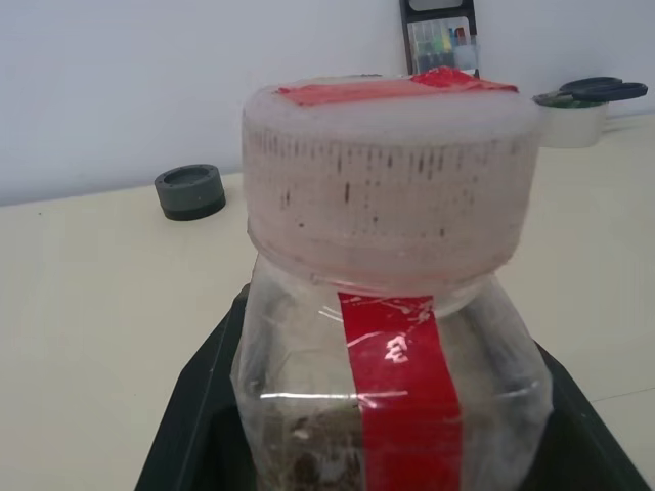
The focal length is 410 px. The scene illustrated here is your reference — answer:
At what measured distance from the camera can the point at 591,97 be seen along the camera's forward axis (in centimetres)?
44.3

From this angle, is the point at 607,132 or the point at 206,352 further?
the point at 607,132

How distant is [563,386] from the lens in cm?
7.0

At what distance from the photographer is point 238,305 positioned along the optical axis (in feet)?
0.25

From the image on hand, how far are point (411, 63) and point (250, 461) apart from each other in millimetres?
445

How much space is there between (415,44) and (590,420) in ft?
1.44

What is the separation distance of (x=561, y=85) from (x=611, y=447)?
54.7 centimetres

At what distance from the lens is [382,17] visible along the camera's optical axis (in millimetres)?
435

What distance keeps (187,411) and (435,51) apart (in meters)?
0.46

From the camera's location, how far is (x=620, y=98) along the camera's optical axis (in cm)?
44.5

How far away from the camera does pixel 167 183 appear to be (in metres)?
0.38

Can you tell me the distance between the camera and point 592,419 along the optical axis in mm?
65

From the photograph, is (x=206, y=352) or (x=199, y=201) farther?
(x=199, y=201)

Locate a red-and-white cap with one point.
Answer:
[390, 180]

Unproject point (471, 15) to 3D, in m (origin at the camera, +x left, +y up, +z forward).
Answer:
(-0.157, 0.254, 0.432)

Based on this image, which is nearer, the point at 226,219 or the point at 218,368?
the point at 218,368

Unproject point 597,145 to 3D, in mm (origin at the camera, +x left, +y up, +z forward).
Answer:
(-308, 119, 455)

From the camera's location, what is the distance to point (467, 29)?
1.415ft
